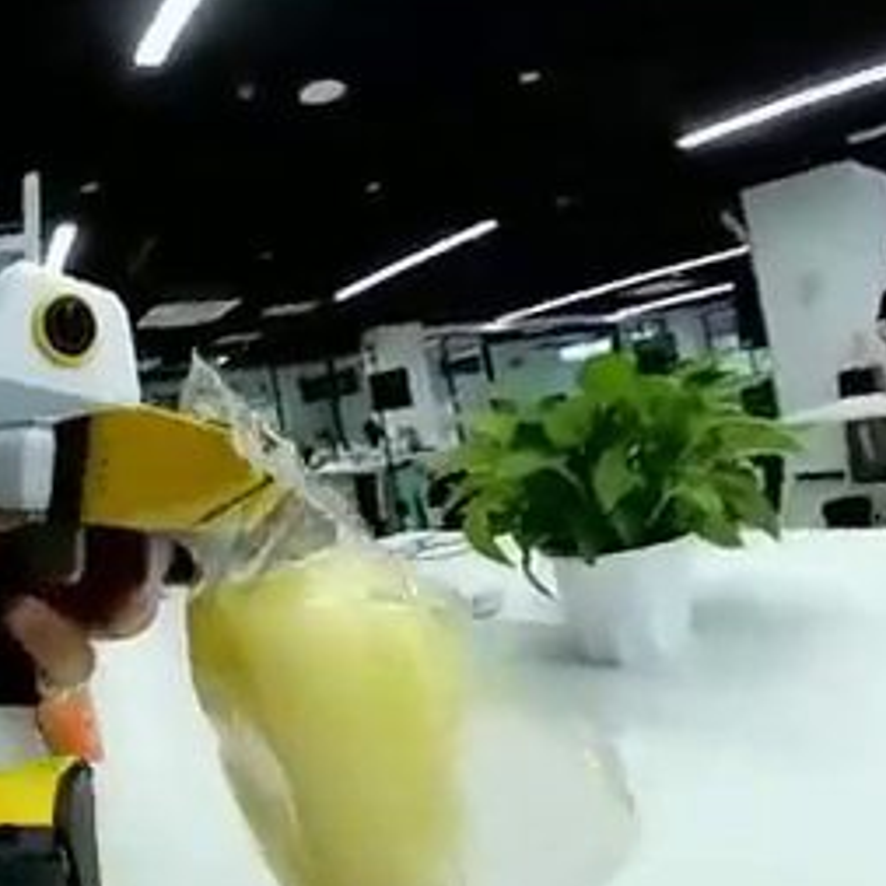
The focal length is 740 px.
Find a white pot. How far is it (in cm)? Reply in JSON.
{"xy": [625, 607], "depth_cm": 73.5}
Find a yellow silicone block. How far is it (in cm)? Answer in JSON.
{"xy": [330, 670], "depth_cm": 11.1}
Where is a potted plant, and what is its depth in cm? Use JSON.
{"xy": [604, 478], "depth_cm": 64.7}
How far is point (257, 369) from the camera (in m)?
5.804
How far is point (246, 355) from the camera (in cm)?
579.7
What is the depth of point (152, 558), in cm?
18.7
